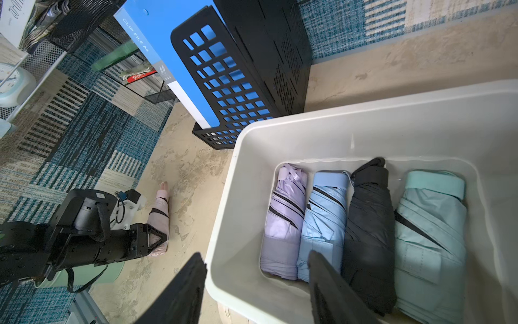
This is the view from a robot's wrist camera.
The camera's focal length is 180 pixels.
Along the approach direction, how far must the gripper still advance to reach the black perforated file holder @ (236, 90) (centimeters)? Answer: about 24.7 centimeters
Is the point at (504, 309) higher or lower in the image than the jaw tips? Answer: lower
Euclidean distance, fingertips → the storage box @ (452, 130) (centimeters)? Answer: about 24.9 centimeters
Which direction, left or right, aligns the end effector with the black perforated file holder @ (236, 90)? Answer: left
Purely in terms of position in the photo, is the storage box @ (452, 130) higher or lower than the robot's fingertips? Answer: higher
